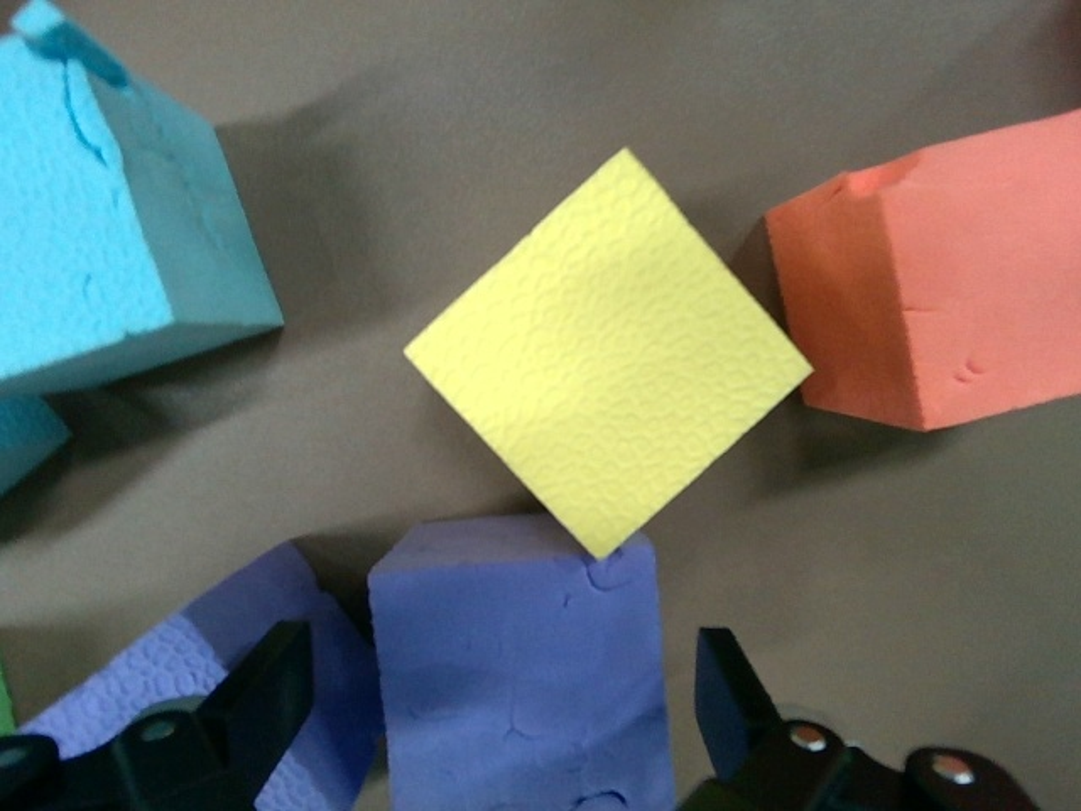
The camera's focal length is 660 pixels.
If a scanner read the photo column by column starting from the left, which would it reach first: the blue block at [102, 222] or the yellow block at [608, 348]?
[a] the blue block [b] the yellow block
a
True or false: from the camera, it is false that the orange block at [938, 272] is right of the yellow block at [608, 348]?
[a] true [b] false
b
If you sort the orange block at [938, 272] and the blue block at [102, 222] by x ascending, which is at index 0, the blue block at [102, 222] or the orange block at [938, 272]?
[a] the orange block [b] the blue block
b
